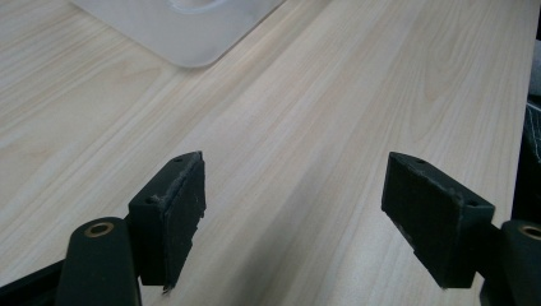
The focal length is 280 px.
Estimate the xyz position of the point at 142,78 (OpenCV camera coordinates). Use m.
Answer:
(-0.083, -0.049, 0.179)

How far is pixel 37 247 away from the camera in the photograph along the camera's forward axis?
0.127m

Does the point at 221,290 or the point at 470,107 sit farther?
the point at 470,107

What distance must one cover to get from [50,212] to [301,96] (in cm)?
15.7

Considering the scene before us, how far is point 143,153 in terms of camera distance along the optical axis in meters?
0.156

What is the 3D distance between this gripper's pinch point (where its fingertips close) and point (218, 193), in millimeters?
55

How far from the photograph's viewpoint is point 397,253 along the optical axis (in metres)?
0.149

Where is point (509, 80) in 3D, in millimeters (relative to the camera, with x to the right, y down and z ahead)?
(199, -60, 228)

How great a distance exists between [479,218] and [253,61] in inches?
6.62

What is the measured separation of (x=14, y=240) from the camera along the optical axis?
0.128 meters

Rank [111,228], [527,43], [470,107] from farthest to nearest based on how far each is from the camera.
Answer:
[527,43] → [470,107] → [111,228]

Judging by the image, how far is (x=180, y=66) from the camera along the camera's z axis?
0.616 ft

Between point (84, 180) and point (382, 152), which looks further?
point (382, 152)

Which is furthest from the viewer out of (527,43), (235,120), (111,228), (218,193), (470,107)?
(527,43)

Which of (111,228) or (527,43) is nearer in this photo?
(111,228)

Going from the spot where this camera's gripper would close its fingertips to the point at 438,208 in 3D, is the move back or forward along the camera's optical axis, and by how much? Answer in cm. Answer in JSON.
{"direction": "back", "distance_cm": 4.0}

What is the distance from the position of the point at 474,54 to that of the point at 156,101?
0.263m

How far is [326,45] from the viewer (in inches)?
8.57

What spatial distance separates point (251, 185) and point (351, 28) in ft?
0.540

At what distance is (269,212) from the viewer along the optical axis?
0.150 m

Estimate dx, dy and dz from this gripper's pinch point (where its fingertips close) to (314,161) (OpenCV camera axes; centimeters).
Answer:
(1.7, -0.3, 5.5)

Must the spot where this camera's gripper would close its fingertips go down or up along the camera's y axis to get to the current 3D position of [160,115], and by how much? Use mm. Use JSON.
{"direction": "up", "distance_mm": 31}

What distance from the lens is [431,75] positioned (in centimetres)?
21.8

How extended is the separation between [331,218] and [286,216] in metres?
0.025

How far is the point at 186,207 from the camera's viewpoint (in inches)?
3.17

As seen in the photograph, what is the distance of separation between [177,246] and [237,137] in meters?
0.101

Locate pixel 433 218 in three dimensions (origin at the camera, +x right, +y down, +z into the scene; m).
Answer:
(0.045, 0.018, 0.075)
